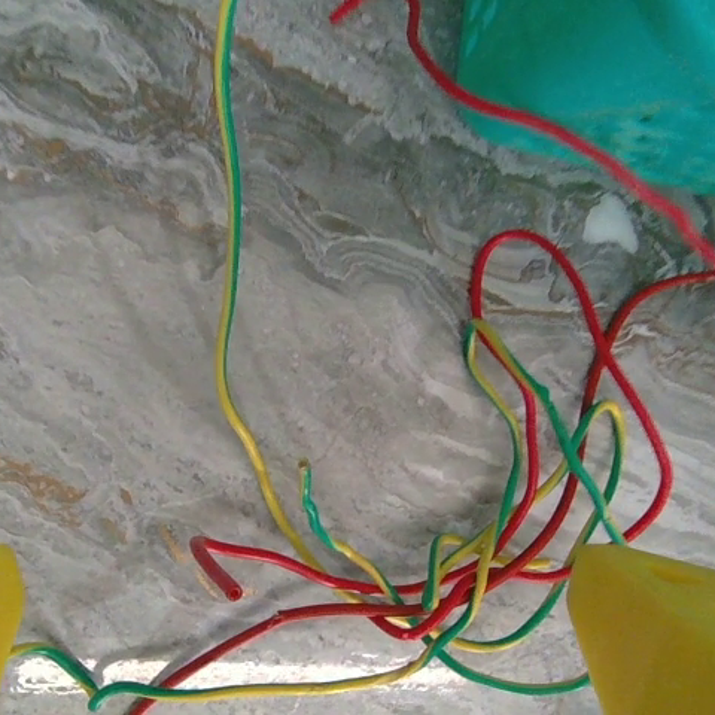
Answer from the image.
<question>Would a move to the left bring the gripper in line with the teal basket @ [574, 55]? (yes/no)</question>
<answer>No.</answer>
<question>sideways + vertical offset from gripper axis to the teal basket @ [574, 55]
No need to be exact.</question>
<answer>Move 5 cm right and 8 cm up.</answer>
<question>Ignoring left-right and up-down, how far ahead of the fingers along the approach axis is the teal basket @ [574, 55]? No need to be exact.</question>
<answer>The teal basket @ [574, 55]: 6 cm.</answer>
